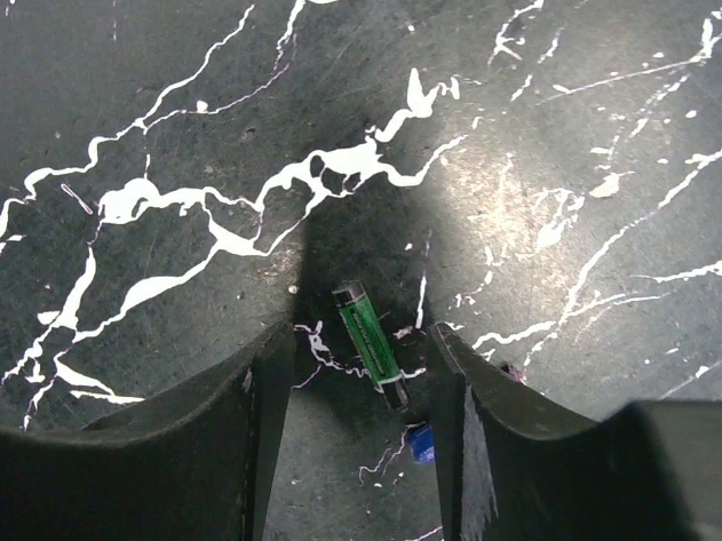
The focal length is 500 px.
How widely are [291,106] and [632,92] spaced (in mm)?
100

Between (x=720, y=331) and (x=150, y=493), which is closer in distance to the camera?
(x=150, y=493)

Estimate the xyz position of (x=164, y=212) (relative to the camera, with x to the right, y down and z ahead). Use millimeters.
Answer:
(-62, -18, 158)

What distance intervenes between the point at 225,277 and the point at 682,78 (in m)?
0.149

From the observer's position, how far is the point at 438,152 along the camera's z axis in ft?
0.484

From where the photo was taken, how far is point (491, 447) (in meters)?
0.065

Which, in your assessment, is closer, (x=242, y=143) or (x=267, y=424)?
(x=267, y=424)

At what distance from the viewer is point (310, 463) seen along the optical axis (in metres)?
0.173

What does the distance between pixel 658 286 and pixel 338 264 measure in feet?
0.331

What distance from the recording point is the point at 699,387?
0.157 m

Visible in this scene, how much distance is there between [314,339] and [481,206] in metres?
0.068

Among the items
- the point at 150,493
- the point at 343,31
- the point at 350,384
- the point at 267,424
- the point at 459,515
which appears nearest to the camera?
the point at 150,493

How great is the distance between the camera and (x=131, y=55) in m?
0.149

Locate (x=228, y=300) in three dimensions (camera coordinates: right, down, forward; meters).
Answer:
(-0.043, 0.010, 0.163)

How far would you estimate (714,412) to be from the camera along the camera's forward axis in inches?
1.31

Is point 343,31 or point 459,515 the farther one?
point 343,31

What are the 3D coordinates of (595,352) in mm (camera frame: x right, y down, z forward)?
(76, 27, 157)

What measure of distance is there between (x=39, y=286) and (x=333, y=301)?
0.097 metres

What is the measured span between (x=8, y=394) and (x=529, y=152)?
7.56 inches

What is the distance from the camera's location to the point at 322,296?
0.525 ft

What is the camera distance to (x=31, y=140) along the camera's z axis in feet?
0.513

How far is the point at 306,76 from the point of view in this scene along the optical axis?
5.75 inches

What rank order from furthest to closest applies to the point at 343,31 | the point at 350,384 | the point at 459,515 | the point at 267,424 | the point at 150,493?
the point at 350,384 → the point at 343,31 → the point at 267,424 → the point at 459,515 → the point at 150,493
